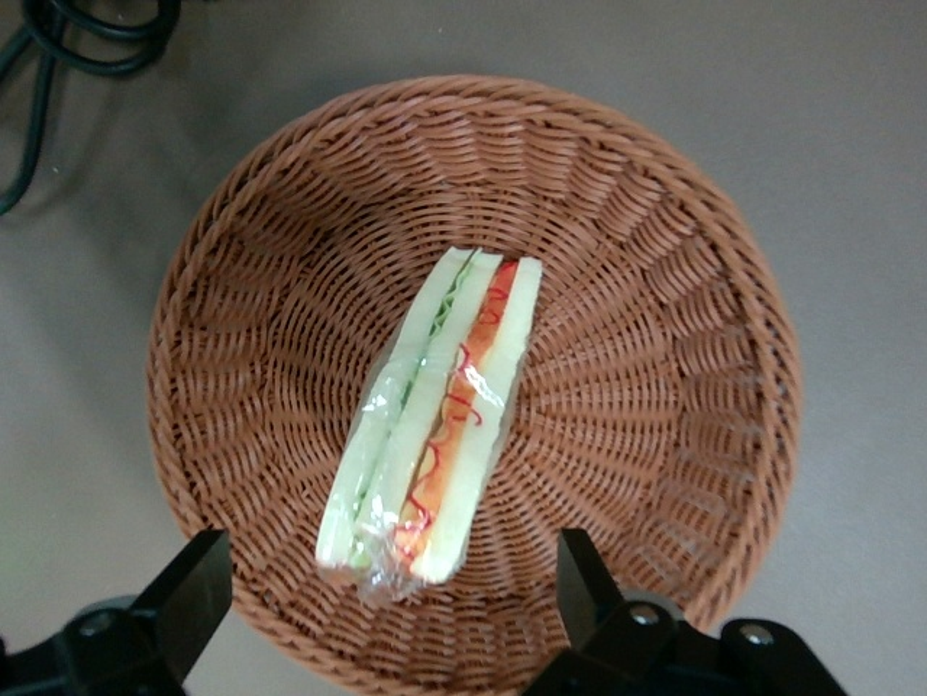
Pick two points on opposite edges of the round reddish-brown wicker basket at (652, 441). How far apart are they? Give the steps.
True size: about 29.2 cm
Opposite edges: (162, 482), (770, 279)
Apparent size = sqrt((770 - 162)^2 + (482 - 279)^2) = 641 px
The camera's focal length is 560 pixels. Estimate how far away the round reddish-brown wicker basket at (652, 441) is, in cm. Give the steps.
Depth = focal length * true size / apparent size = 560 * 29.2 / 641 = 25.5 cm
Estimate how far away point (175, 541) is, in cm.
33.9
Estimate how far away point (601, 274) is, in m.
0.271
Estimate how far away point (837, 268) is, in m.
0.272
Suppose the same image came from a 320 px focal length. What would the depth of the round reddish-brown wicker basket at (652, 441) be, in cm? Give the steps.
Depth = focal length * true size / apparent size = 320 * 29.2 / 641 = 14.6 cm
